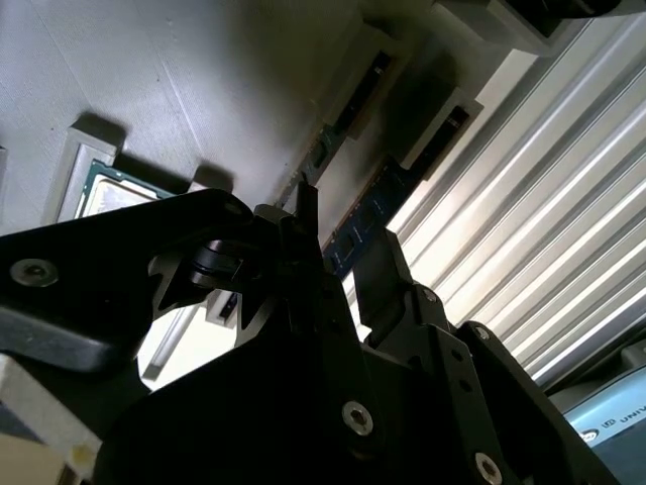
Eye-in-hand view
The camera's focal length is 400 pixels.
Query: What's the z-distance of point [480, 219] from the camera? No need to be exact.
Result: Approximately 22 cm.
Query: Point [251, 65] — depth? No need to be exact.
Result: The camera is 15 cm from point [251, 65].
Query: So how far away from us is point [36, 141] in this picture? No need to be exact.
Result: Close to 16 cm.
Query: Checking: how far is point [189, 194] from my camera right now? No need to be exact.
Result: The depth is 11 cm.
